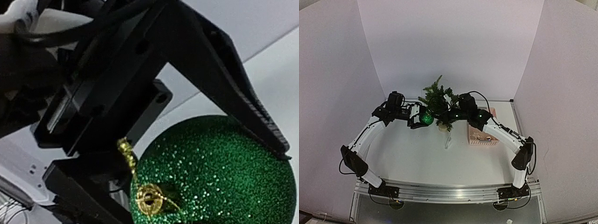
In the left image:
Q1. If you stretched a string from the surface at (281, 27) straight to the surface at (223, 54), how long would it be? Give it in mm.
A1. ~562 millimeters.

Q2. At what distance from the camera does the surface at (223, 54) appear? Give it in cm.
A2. ~14.7 centimeters.

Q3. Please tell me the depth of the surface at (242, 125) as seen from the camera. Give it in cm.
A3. ~11.3 centimeters.

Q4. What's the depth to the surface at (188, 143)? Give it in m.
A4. ~0.112 meters.

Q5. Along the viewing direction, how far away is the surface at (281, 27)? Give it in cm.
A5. ~61.7 centimeters.

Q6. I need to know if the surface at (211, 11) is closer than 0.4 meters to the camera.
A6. No.

